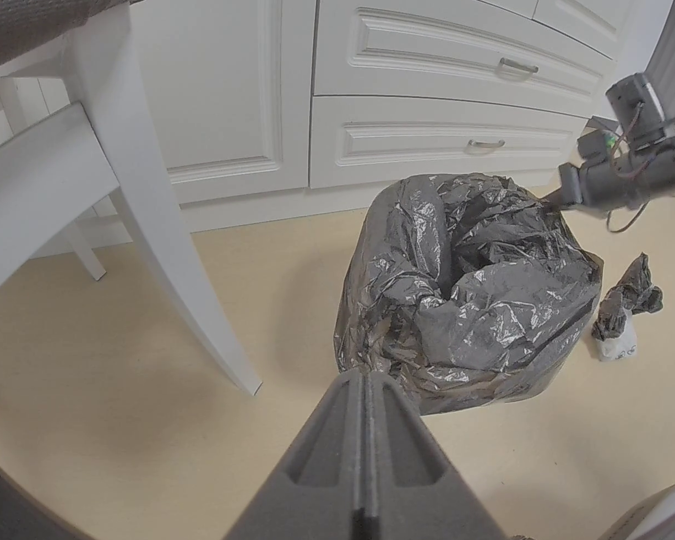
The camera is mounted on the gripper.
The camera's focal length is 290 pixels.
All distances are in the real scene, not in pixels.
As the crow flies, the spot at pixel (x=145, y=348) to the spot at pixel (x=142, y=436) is 13 cm.
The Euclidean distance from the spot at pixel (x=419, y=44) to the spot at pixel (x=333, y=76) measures 15 cm.
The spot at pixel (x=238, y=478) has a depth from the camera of 31 cm.
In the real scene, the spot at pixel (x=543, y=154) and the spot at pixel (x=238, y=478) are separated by 96 cm, point to point.
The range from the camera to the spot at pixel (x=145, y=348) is 40 cm.
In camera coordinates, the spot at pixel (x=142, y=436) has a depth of 32 cm.
